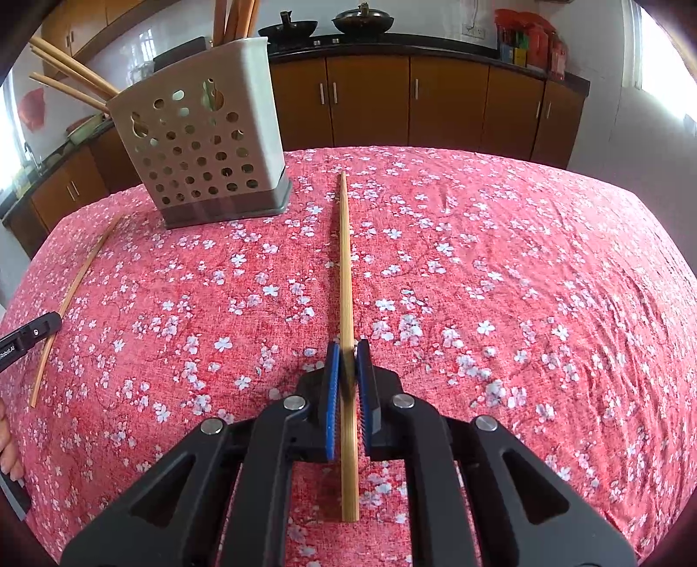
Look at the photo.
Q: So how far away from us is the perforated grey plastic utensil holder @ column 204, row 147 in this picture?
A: 162 mm.
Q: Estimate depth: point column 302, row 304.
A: 154 mm.
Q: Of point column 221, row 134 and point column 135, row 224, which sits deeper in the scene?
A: Point column 135, row 224.
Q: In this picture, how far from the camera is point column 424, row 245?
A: 182 mm.
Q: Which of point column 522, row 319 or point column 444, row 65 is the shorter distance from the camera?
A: Point column 522, row 319.
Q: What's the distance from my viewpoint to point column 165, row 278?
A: 175 mm.
